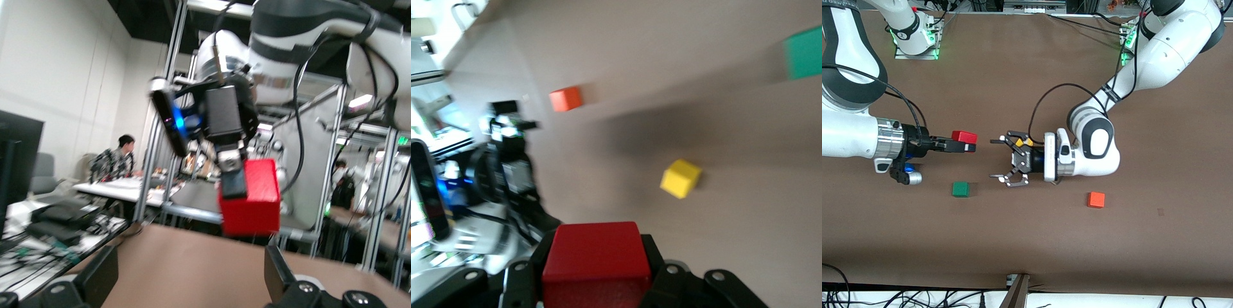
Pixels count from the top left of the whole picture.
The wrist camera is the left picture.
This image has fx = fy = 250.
Does the end effector need a leftward or rightward shift to align with the red block at (250,196)?
right
remaining TCP advance to the red block at (250,196), in m? Number only.
0.162
